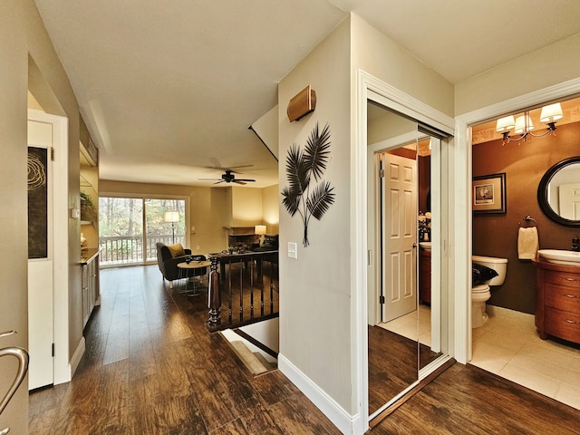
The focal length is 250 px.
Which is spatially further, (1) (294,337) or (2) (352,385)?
(1) (294,337)

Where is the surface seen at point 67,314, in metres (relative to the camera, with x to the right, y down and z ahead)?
(-1.84, 0.80, 2.03)

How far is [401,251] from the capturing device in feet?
6.82

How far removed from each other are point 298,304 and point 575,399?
6.76ft

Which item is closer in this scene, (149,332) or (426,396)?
(426,396)

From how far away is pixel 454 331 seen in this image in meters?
2.26

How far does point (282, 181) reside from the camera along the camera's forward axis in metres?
2.15

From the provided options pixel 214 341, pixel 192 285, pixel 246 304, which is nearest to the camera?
pixel 214 341

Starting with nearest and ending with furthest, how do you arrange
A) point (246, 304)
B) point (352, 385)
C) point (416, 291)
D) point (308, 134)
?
point (352, 385)
point (308, 134)
point (416, 291)
point (246, 304)

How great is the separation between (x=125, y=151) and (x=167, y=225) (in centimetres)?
390

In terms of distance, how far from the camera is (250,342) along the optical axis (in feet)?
11.1

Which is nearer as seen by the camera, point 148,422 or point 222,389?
point 148,422

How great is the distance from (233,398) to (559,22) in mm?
3350

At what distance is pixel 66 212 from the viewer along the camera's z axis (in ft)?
6.68

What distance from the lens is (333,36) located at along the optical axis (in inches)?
62.6

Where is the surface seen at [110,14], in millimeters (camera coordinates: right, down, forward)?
(-1064, -1198, 1457)

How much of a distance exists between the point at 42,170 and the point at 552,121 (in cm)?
465

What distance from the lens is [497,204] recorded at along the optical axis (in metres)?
3.37

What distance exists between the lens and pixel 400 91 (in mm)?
1729

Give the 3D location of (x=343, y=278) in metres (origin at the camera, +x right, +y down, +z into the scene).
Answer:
(0.33, 0.37, 1.50)

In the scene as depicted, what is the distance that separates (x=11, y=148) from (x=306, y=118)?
63.5 inches

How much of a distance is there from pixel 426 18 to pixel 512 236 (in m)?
3.08

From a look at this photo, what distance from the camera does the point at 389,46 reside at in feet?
5.51
